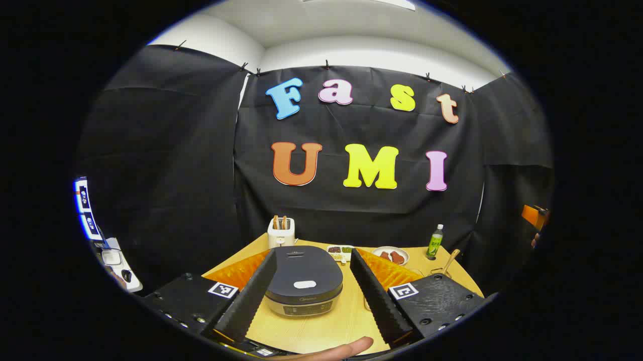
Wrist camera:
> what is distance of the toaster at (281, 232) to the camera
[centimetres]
64.9
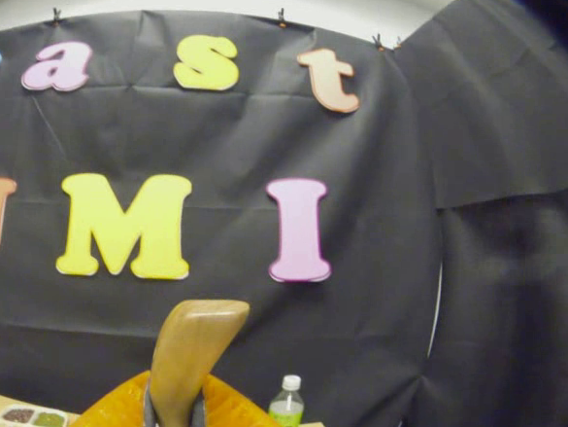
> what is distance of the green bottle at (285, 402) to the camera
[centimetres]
43.7
